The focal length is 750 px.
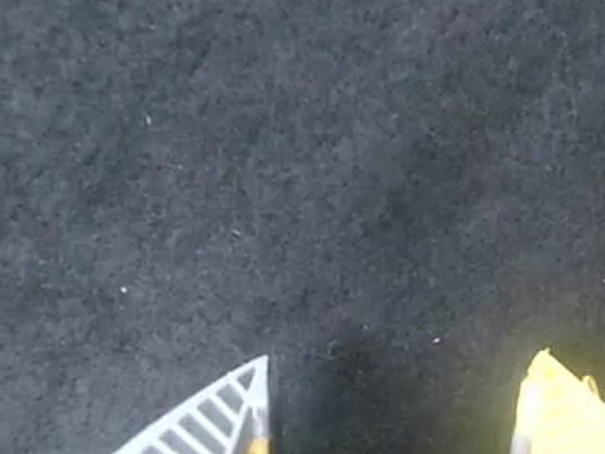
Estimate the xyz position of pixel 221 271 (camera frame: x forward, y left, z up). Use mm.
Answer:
(142, 15, -8)

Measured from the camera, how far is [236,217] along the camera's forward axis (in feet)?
0.467

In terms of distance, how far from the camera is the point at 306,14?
144 millimetres

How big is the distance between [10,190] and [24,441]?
0.046m

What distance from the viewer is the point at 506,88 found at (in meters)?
0.141

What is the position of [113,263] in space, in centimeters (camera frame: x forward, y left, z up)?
(14.3, 3.5, -0.7)

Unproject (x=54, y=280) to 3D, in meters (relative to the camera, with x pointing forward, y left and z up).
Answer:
(0.143, 0.046, -0.010)

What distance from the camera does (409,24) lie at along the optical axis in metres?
0.143

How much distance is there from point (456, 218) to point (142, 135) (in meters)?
0.060

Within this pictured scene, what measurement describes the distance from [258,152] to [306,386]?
1.76 inches

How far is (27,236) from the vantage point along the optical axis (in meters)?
0.144

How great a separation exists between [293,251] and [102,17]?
5.6cm

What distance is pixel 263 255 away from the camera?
0.142 meters

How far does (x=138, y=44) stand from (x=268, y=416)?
7.4cm

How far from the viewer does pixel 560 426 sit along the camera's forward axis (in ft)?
0.341

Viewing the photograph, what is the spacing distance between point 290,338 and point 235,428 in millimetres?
36

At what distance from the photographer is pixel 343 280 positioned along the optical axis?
14.1cm

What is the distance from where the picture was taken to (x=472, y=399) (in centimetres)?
13.8
